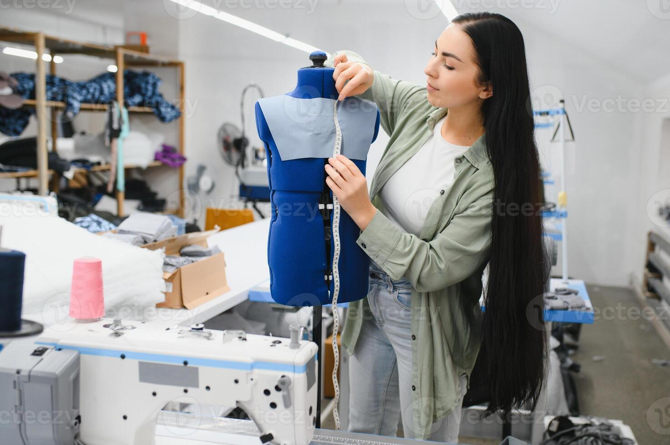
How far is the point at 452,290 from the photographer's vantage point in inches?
53.6

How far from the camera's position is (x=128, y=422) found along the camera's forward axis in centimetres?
103

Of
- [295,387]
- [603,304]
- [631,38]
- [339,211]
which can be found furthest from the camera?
[603,304]

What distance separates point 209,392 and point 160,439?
19 cm

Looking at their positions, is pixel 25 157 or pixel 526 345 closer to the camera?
pixel 526 345

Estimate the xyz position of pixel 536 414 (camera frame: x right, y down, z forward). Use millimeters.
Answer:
(851, 812, 2248)

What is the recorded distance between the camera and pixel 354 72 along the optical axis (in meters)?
1.28

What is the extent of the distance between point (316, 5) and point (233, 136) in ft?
5.19

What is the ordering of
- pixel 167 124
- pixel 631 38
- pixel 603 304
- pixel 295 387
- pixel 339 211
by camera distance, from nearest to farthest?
pixel 295 387 < pixel 339 211 < pixel 631 38 < pixel 603 304 < pixel 167 124

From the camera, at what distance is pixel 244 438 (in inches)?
42.1

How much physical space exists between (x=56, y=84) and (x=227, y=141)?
1746mm

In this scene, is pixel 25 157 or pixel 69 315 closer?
pixel 69 315

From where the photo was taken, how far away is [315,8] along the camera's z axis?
525 centimetres

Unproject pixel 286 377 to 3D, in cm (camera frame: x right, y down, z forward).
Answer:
(-9, 29, 99)

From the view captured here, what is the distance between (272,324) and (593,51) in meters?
3.68

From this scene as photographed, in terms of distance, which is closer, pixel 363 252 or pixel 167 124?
pixel 363 252

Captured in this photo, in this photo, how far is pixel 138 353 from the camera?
102 cm

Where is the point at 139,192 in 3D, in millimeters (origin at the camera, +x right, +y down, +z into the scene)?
(-2071, -320, 5648)

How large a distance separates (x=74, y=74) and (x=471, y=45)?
17.7ft

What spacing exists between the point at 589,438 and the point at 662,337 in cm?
242

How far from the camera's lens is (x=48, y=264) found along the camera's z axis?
1542 mm

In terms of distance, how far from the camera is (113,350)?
102cm

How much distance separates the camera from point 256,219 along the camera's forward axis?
19.2ft
